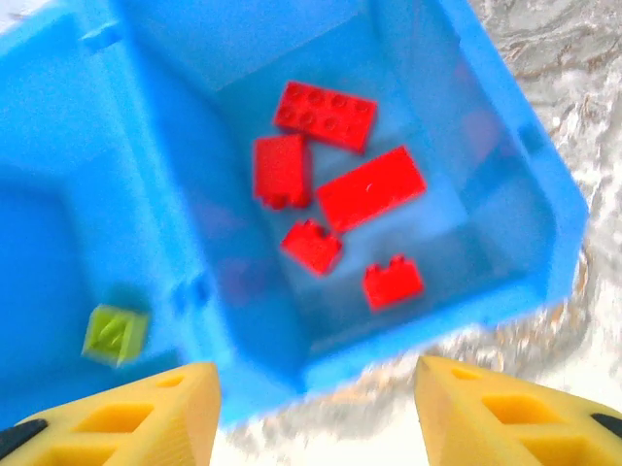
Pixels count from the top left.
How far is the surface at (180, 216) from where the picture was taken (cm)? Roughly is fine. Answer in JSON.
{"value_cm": 16}
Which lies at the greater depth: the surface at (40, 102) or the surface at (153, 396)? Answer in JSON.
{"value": "surface at (40, 102)"}
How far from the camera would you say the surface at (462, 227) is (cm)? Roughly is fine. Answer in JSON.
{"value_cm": 24}
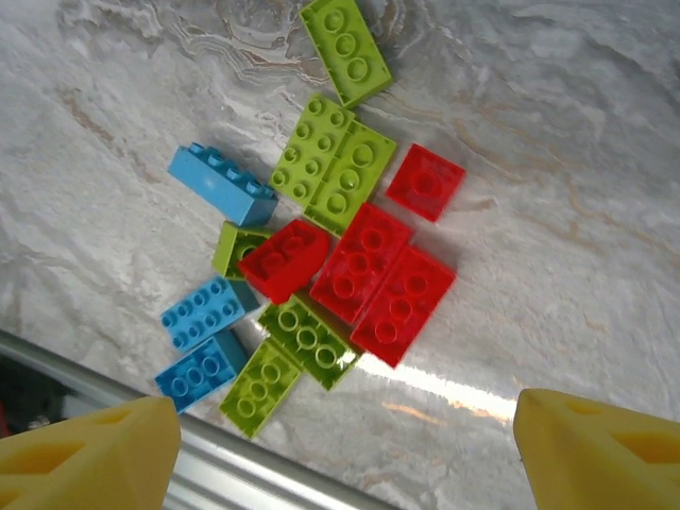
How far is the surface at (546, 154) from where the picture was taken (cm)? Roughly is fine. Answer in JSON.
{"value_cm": 22}
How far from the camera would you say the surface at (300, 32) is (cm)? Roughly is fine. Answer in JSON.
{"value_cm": 26}
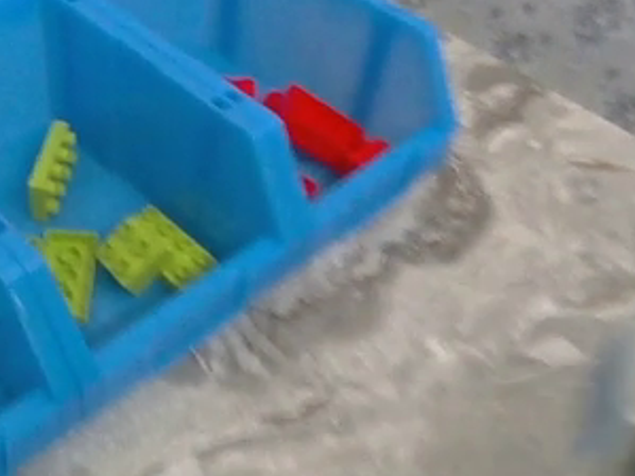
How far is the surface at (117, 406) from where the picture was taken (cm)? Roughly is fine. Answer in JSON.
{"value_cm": 44}
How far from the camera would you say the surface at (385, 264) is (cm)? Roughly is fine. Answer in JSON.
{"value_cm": 54}
